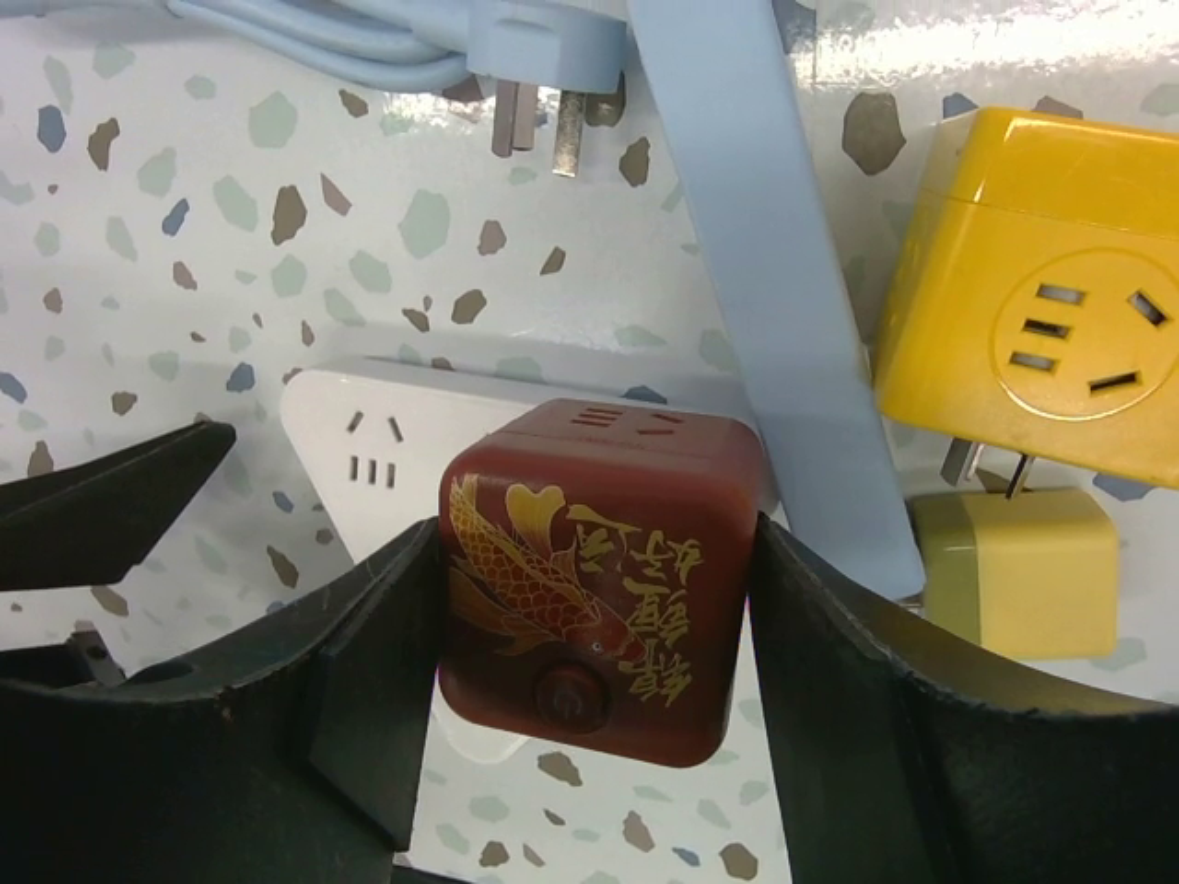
Is the dark red cube plug adapter seen at (599, 571) too wide to fit between gripper fingers opened all the way to 68 millimetres?
no
In the image, to move the yellow cube adapter seen at (1050, 314) to the pale yellow plug, is the direction down or up?
down
Would getting the pale yellow plug to the dark red cube plug adapter seen at (599, 571) involve moving it closer to the camera or farther from the camera?
closer
Compared to the white power strip, which way vertically is the pale yellow plug in the image, down or up?
down
Given that the white power strip won't move, must the pale yellow plug go left or right to reach it?
left
To reach the dark red cube plug adapter seen at (599, 571), does the yellow cube adapter seen at (1050, 314) need to go left or right, judging by the image?
left
